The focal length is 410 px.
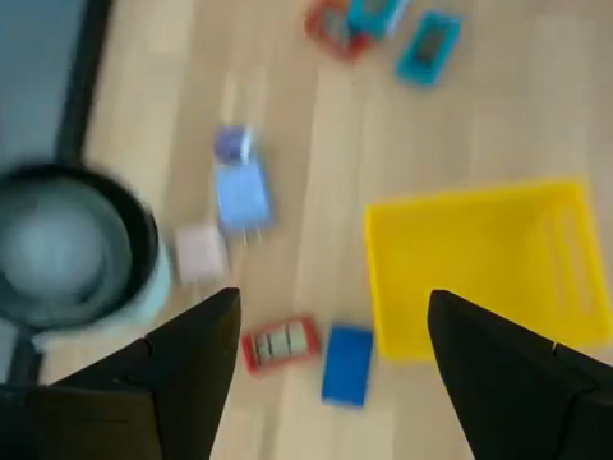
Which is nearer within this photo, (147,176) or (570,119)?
(570,119)

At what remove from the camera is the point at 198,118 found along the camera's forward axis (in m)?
0.411

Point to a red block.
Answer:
[280, 344]

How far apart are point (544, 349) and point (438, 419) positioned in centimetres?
29.5

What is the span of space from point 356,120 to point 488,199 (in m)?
0.140

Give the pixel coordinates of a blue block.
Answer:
(349, 366)

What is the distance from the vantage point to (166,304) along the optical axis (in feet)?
1.251

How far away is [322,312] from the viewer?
14.10 inches

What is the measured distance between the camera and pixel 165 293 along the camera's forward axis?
377mm

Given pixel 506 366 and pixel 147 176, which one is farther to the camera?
pixel 147 176

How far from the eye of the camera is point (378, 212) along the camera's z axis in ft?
1.028

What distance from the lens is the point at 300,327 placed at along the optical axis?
0.347m

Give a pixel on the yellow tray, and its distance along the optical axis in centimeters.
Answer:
[491,261], 34.3 centimeters

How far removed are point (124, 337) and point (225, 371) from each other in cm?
33.7

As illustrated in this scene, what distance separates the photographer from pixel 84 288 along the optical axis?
10.62 inches

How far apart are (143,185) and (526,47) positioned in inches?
14.92

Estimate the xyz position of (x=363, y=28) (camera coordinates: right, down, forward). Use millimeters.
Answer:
(51, -182, 376)

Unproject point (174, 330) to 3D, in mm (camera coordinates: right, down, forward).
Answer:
(-25, 19, 77)

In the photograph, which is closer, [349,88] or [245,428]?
[245,428]

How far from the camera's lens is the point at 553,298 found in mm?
330
